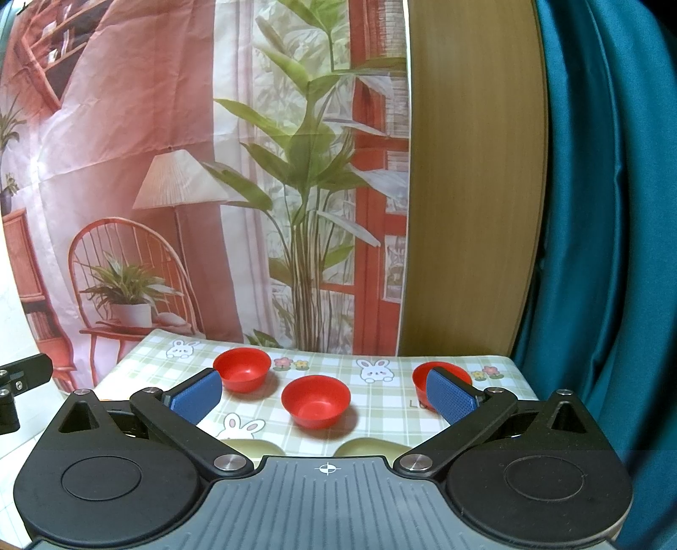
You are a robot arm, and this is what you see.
Q: Is pixel 479,315 in front of pixel 391,393, as seen from the camera?
A: No
Q: Farther one, pixel 253,74 or pixel 218,311?
A: pixel 218,311
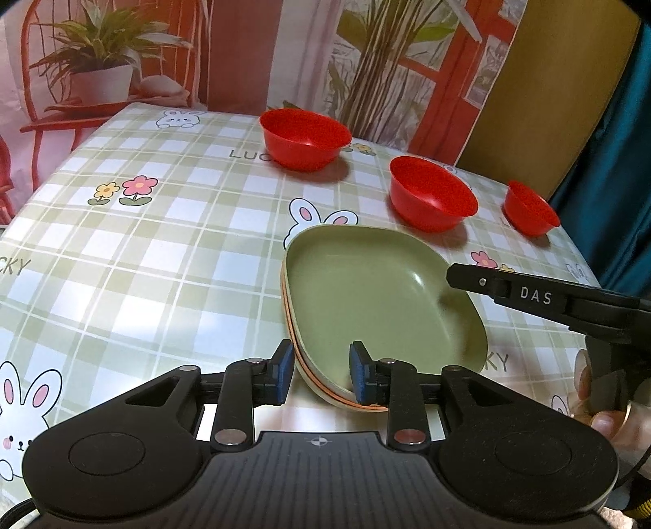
Q: Is pixel 188,377 in front of pixel 544,377, as seen from the camera?
A: Yes
Q: Farther one, pixel 193,285 or pixel 543,154?
A: pixel 543,154
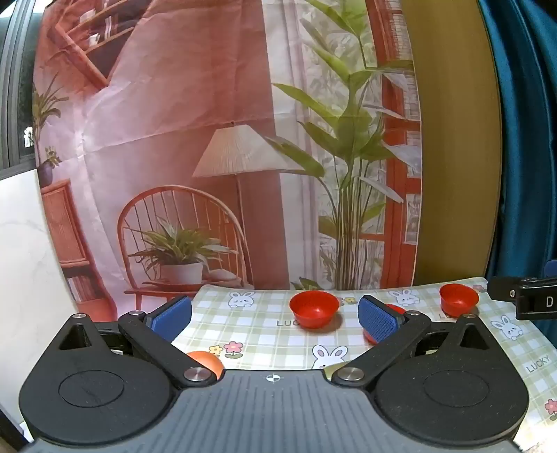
Q: Farther one, pixel 142,110 or pixel 107,259?
A: pixel 107,259
